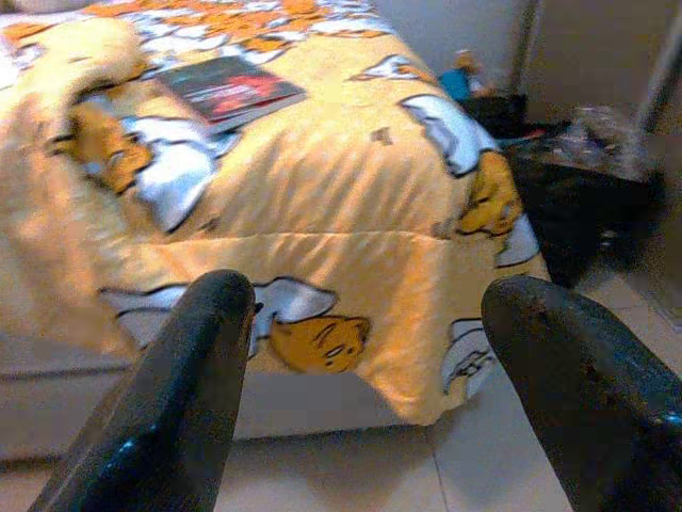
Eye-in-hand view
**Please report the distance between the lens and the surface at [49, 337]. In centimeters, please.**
The surface at [49, 337] sits about 52.2 centimeters away.

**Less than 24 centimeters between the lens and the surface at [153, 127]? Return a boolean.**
False

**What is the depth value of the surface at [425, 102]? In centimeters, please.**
The camera is 53.3 centimeters from the surface at [425, 102].

